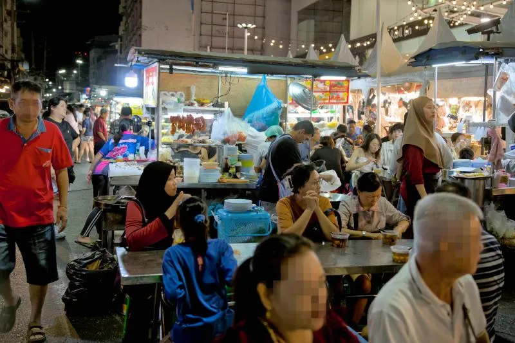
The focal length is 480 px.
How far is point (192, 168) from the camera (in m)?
7.621
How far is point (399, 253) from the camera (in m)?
3.945
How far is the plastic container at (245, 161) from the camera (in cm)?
870.3
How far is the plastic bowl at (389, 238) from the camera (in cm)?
448.8
